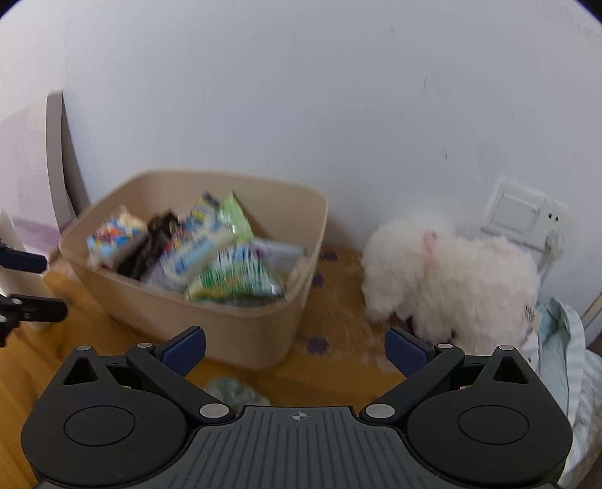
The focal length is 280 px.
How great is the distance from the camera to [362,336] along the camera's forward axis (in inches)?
11.90

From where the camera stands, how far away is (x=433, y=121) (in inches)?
10.68

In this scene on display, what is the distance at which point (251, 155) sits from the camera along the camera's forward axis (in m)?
0.388

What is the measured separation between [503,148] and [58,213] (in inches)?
30.95

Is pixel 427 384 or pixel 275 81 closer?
pixel 427 384

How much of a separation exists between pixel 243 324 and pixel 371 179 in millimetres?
255

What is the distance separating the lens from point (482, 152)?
0.263m

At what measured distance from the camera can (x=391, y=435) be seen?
0.047 m

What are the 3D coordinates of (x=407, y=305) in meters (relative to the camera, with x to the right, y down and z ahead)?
(0.129, 0.050, 0.290)

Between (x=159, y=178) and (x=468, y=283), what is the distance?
421 mm

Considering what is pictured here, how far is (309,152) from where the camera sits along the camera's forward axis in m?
0.358

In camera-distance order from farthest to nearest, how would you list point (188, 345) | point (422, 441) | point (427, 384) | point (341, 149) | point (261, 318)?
1. point (341, 149)
2. point (261, 318)
3. point (188, 345)
4. point (427, 384)
5. point (422, 441)

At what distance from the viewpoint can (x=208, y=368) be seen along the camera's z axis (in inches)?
10.51

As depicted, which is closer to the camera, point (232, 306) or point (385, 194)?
point (232, 306)

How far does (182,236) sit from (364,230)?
249 millimetres

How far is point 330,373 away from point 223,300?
136mm

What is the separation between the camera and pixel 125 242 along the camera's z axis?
26.4 cm

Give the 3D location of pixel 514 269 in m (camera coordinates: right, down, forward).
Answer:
(0.200, 0.008, 0.193)

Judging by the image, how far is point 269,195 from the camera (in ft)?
1.149

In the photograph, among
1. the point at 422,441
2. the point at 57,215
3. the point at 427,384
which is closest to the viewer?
the point at 422,441

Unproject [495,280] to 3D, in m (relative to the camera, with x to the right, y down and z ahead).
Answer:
(0.181, 0.018, 0.201)

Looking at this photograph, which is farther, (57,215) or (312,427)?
(57,215)

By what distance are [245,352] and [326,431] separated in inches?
7.79
